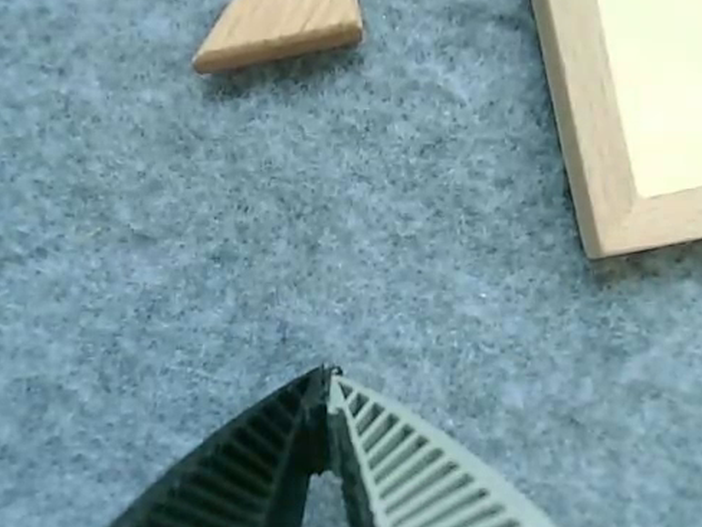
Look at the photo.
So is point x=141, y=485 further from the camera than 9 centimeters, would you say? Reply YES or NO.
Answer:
YES
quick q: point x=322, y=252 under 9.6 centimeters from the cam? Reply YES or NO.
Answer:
NO
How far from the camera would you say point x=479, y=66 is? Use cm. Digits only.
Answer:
13.6
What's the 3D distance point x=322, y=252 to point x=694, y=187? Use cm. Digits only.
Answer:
7.6
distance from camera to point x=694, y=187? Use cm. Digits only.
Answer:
13.1
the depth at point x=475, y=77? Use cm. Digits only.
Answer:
13.6
